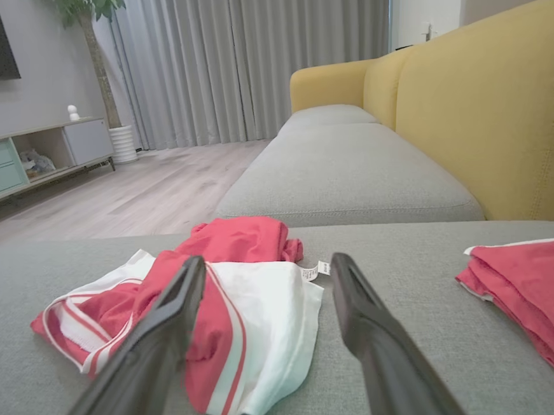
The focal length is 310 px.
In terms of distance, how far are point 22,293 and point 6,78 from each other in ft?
8.975

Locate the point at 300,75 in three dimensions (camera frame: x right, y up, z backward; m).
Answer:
(0.198, 1.123, -2.803)

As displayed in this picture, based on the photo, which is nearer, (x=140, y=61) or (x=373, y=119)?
(x=373, y=119)

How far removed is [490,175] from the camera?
63.1 cm

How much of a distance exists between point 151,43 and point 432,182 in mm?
3815

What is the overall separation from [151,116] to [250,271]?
13.281 feet

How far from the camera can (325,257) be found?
35.5 centimetres

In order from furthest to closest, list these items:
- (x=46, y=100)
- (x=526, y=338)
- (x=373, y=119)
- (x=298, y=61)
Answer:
1. (x=298, y=61)
2. (x=46, y=100)
3. (x=373, y=119)
4. (x=526, y=338)

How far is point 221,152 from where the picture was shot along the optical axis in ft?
10.636

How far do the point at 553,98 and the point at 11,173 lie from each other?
8.566ft

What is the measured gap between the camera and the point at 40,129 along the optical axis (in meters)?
2.208

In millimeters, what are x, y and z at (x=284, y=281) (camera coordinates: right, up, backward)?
(6, -62, -257)

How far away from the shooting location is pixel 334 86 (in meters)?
2.693

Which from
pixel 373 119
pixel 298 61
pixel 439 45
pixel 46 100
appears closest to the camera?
pixel 439 45

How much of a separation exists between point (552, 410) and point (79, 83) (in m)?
3.829

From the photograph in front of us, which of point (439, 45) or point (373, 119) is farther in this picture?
point (373, 119)

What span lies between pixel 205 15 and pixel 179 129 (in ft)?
4.032

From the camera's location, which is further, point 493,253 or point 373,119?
point 373,119

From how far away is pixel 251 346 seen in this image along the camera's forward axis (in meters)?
0.200

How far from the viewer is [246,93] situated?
3634 mm

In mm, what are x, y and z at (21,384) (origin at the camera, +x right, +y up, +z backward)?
(-202, -140, -220)

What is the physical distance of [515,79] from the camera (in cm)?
56.8

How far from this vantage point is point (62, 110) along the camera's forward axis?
284.6cm
